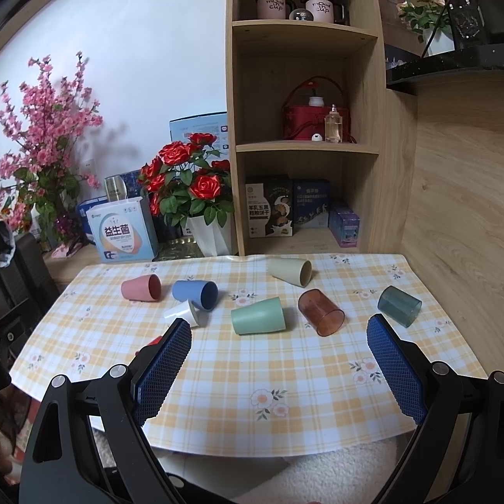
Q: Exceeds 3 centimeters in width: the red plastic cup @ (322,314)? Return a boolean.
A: true
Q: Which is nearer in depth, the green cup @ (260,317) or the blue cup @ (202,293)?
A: green cup
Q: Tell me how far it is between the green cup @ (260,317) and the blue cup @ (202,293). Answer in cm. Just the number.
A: 17.0
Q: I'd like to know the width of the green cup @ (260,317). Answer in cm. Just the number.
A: 6.3
